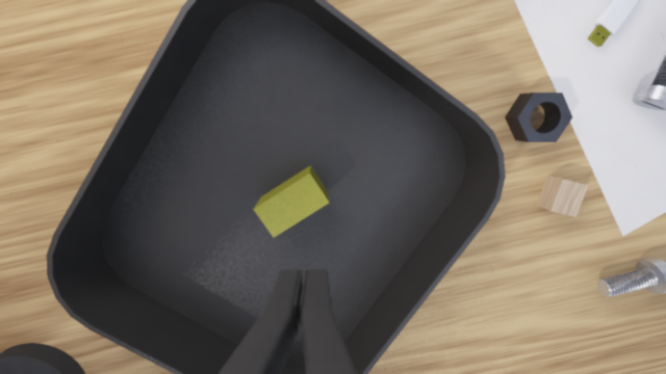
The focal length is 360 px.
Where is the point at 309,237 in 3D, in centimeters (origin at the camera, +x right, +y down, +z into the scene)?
(-2.0, 4.4, 31.1)

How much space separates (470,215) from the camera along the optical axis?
0.269 meters

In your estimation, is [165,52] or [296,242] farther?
[296,242]

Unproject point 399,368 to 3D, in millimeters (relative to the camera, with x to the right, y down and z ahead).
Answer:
(63, 174, 345)

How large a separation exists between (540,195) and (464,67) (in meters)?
0.131

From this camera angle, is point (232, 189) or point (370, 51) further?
point (232, 189)

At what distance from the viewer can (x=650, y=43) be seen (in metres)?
0.292

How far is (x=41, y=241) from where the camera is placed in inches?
11.96

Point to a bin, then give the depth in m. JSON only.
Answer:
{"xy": [237, 138], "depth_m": 0.290}

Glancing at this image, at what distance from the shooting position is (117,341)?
26.0 cm

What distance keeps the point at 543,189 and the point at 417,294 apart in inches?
5.86

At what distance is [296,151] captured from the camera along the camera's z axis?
29.5 centimetres

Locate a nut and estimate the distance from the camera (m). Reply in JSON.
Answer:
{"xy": [551, 122], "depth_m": 0.292}

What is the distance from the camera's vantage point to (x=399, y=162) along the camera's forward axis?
30.0 cm

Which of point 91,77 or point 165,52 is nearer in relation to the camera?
point 165,52

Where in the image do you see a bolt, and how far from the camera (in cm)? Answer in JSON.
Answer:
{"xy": [637, 279], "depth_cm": 31.3}

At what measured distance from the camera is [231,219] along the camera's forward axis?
304 millimetres

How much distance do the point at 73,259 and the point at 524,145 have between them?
1.210ft

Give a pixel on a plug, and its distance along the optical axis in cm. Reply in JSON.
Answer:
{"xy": [611, 20], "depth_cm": 27.9}

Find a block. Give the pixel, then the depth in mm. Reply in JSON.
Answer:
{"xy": [291, 202], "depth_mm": 264}

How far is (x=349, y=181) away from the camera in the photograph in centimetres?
30.2

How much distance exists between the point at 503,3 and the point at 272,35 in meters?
0.182
